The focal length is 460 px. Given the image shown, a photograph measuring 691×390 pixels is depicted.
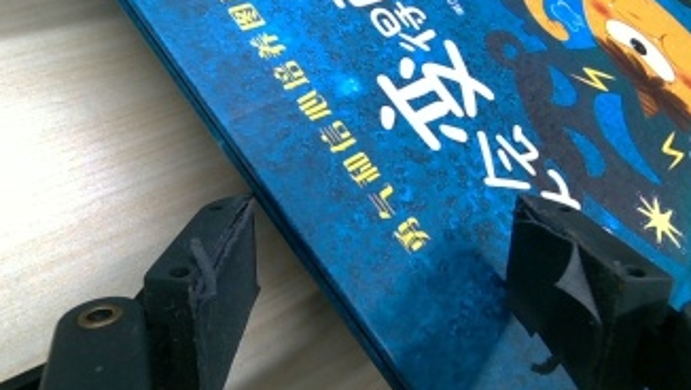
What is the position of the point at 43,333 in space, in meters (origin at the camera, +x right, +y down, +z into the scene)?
(-0.075, 0.035, 0.113)

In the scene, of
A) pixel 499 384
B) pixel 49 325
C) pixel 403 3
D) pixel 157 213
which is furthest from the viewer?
pixel 403 3

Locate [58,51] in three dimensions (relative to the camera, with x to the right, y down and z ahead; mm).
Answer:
(-91, -46, 146)

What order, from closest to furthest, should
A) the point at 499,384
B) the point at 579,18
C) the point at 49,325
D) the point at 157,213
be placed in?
the point at 499,384
the point at 49,325
the point at 157,213
the point at 579,18

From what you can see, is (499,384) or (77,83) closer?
(499,384)

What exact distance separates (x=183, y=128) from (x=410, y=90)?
7.4 centimetres

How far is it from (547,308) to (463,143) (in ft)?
0.18

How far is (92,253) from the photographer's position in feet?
0.41

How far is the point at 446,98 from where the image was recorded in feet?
0.45

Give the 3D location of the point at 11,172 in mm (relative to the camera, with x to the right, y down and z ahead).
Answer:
(-92, -6, 126)

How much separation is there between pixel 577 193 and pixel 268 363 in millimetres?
104

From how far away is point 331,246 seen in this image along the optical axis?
0.09 meters

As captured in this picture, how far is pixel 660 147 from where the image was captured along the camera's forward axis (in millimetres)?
169

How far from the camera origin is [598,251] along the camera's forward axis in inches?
3.00

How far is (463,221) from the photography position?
0.363ft

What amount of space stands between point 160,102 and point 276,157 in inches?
2.94

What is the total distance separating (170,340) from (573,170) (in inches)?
5.02

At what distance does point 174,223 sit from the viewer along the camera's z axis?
137 millimetres

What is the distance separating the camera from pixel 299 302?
140 millimetres

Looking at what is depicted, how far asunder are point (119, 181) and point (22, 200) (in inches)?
0.98

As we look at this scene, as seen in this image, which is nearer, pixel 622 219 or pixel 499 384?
pixel 499 384

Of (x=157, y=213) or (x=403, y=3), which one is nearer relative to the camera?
(x=157, y=213)

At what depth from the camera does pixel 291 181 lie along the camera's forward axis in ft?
0.32
